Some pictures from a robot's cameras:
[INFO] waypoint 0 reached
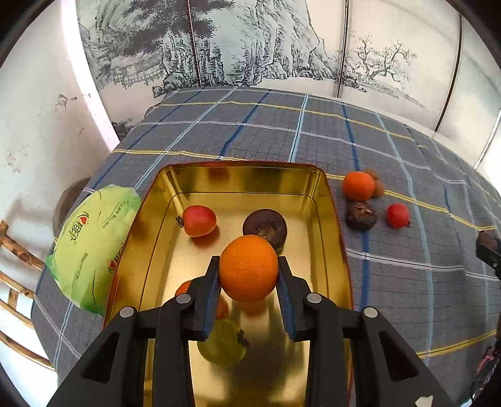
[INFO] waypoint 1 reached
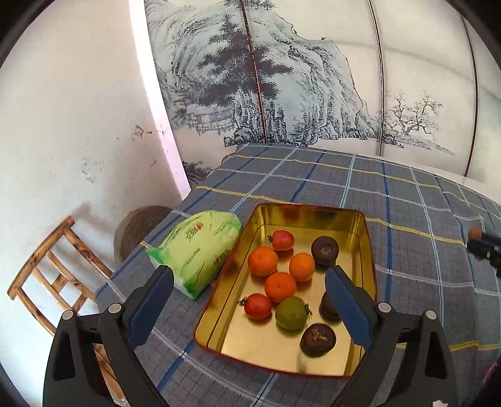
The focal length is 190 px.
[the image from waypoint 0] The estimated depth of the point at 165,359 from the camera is four centimetres.
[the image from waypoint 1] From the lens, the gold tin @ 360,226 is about twenty-six centimetres away.
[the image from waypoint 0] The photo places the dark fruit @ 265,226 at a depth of seventeen centimetres.
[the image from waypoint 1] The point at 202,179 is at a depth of one hundred four centimetres.
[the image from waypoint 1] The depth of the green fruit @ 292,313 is eighteen centimetres.
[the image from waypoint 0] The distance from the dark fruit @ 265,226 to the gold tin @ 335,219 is six centimetres.
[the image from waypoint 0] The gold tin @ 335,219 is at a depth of fifteen centimetres.
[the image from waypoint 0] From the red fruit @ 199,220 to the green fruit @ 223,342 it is eleven centimetres.
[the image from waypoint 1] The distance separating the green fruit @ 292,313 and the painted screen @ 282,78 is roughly seventy-five centimetres.
